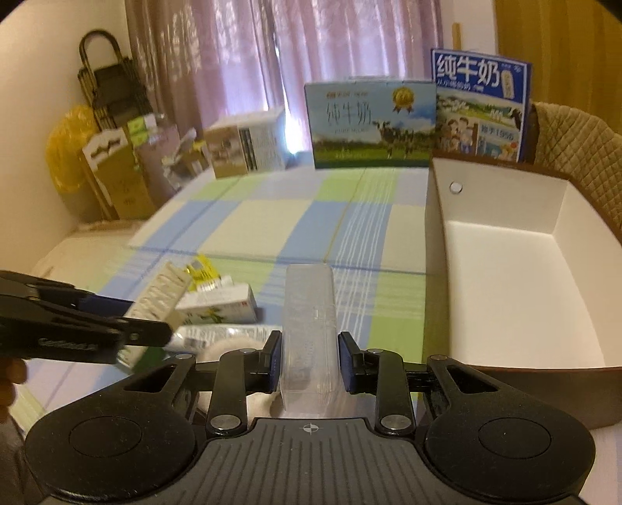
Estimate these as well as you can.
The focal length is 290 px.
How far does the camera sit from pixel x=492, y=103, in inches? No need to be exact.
about 17 inches
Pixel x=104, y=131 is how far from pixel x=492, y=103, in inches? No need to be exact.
about 66 inches
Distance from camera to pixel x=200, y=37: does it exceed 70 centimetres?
yes
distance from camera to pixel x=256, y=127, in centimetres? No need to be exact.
about 58 centimetres
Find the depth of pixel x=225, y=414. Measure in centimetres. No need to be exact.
about 6 centimetres
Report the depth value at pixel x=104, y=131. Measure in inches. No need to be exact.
about 45 inches
